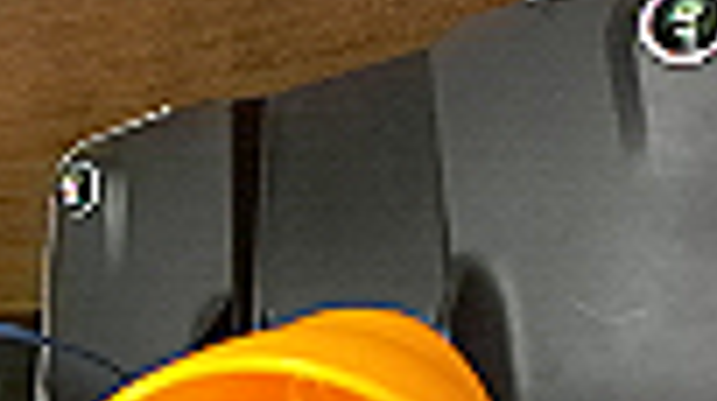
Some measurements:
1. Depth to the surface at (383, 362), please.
~12.4cm
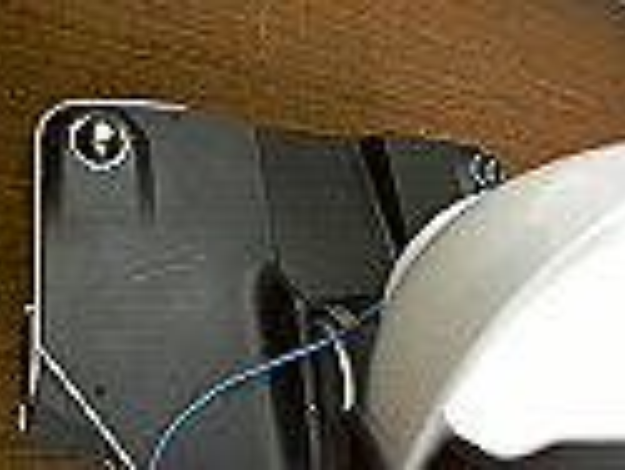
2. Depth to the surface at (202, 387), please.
~41.8cm
